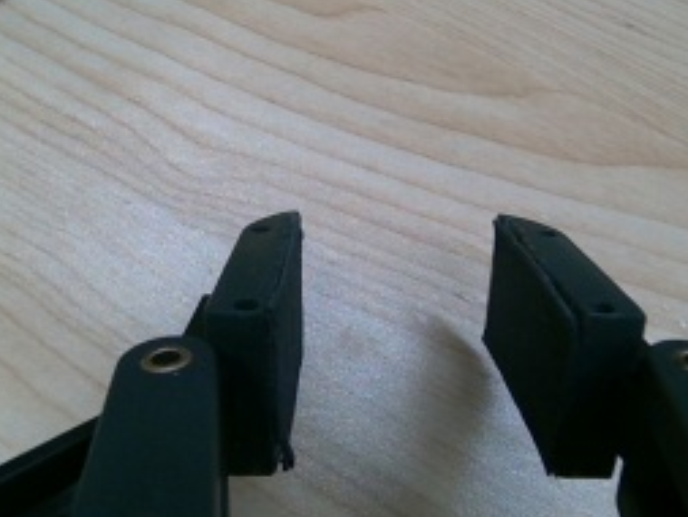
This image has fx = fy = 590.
The spot at pixel (670,308) sits 12.5 cm from the camera.
The spot at pixel (1,102) sits 12.6 cm from the camera.
The spot at pixel (474,287) sits 12.1 cm from the camera.
The spot at pixel (490,355) sits 11.1 cm from the camera.
The spot at pixel (613,333) sits 6.9 cm from the camera.
